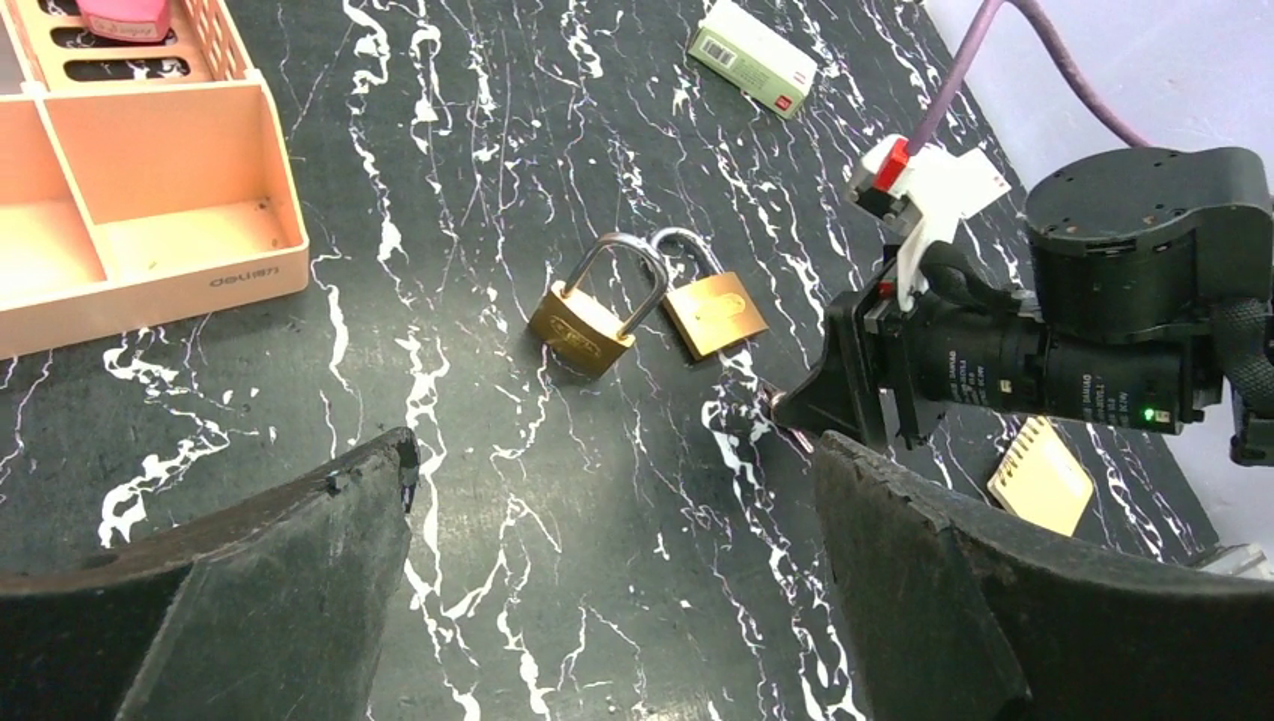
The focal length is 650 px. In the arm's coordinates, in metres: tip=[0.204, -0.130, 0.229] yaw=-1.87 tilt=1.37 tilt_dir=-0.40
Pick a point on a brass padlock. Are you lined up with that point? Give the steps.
Brass padlock: pixel (586, 334)
Spot straight below the gripper: (439, 581)
Offset right in the image ~ 0.061 m
Offset up in the image ~ 0.138 m
Image right, in the arm's axes = (cos(yaw), sin(yaw)) = (cos(-1.87), sin(-1.87)) = (-0.295, -0.956)
Image up, in the arm's axes = (-sin(yaw), cos(yaw)) = (0.956, -0.295)
Move = offset right * image right + offset up * image up = 0.061 * (-0.295, -0.956) + 0.138 * (0.956, -0.295) = (0.114, -0.099) m
Target = tip + move = (0.204, -0.130) + (0.114, -0.099) = (0.318, -0.229) m
Length of the move = sqrt(0.114**2 + (-0.099)**2) = 0.151 m
Lined up (within 0.02 m)? 0.151 >= 0.02, so no
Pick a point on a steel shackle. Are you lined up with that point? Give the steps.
Steel shackle: pixel (687, 239)
Spot straight below the gripper: (439, 581)
Offset right in the image ~ 0.149 m
Offset up in the image ~ 0.253 m
Image right, in the arm's axes = (cos(yaw), sin(yaw)) = (cos(-1.87), sin(-1.87)) = (-0.295, -0.956)
Image up, in the arm's axes = (-sin(yaw), cos(yaw)) = (0.956, -0.295)
Move = offset right * image right + offset up * image up = 0.149 * (-0.295, -0.956) + 0.253 * (0.956, -0.295) = (0.198, -0.217) m
Target = tip + move = (0.204, -0.130) + (0.198, -0.217) = (0.402, -0.347) m
Length of the move = sqrt(0.198**2 + (-0.217)**2) = 0.294 m
Lined up (within 0.02 m)? 0.294 >= 0.02, so no
